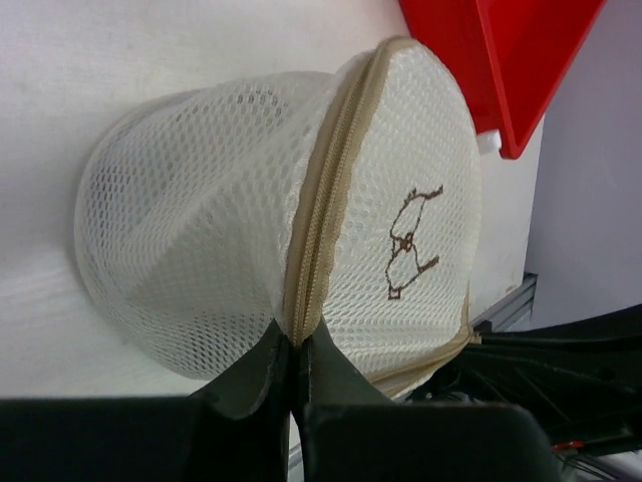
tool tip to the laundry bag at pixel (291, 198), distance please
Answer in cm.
Roughly 5 cm.
